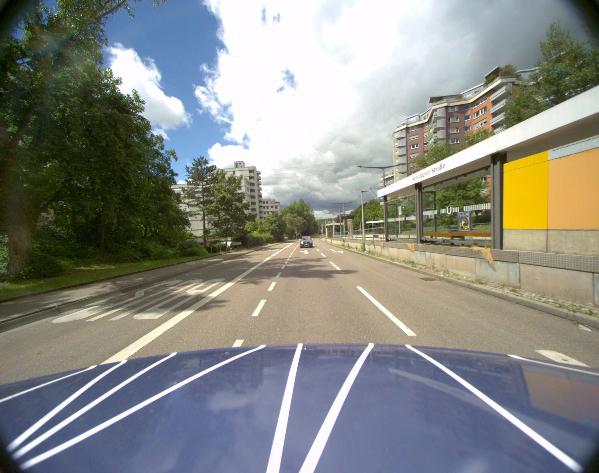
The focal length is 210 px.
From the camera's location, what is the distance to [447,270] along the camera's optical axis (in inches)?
281

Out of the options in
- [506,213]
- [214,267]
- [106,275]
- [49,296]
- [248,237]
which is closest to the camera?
[506,213]

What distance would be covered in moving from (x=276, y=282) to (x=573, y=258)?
282 inches

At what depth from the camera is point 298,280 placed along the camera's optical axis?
7921 mm

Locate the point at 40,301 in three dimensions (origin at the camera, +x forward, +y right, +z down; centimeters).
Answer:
(571, -708, 171)

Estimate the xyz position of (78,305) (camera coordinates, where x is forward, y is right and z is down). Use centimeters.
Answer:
(529, -559, 167)

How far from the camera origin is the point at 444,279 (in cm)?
669

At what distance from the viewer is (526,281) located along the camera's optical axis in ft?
15.0

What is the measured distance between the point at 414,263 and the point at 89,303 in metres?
11.1

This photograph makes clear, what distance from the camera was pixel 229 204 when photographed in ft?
80.2

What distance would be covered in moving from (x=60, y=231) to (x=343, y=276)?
20.8 metres

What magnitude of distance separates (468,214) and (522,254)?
6.31ft

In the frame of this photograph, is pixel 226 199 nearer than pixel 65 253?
No

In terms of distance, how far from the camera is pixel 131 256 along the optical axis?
595 inches

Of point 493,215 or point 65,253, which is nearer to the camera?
point 493,215

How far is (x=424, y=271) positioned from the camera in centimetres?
800

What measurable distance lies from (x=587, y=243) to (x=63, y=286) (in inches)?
528

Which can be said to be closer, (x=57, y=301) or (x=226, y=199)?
(x=57, y=301)

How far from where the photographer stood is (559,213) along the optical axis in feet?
13.0

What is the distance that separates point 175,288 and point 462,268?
30.8ft

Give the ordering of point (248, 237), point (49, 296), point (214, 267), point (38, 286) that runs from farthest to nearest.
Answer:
point (248, 237) > point (214, 267) > point (38, 286) > point (49, 296)

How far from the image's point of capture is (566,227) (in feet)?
12.7

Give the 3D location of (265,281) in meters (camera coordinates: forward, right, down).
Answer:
(7.98, -1.34, 1.61)
